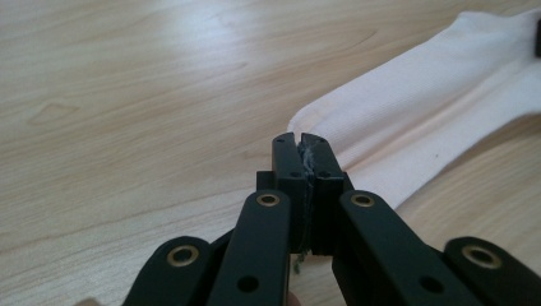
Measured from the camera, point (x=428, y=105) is 149 millimetres away.
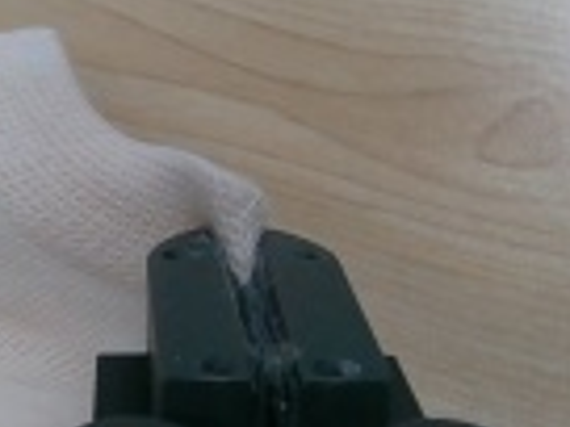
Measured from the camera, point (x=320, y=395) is 76 millimetres away.
